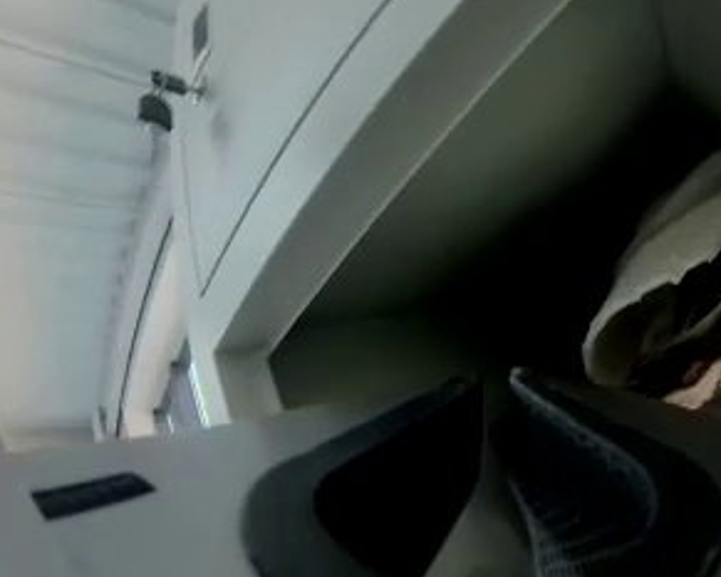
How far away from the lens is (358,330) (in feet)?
0.789

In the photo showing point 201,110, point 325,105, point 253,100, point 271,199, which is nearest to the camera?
point 325,105

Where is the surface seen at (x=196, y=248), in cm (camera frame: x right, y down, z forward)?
(-9.1, -1.9, 21.5)

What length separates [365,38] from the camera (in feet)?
0.347

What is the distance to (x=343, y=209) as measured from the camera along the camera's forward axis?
0.130 metres

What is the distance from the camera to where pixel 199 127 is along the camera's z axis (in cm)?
23.3

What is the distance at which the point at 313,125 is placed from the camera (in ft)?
0.411

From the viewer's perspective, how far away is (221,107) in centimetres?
20.4

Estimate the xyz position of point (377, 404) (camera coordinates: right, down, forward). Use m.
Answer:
(0.004, 0.029, 0.097)

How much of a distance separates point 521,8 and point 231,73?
17.6cm

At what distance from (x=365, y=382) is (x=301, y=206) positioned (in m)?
0.122

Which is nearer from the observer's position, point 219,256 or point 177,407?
point 219,256

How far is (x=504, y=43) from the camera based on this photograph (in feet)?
0.277

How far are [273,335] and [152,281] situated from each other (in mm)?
2188

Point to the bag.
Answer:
(709,271)

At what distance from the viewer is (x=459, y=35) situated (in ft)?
0.275

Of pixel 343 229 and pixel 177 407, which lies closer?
pixel 343 229

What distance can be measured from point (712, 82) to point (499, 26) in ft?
0.523
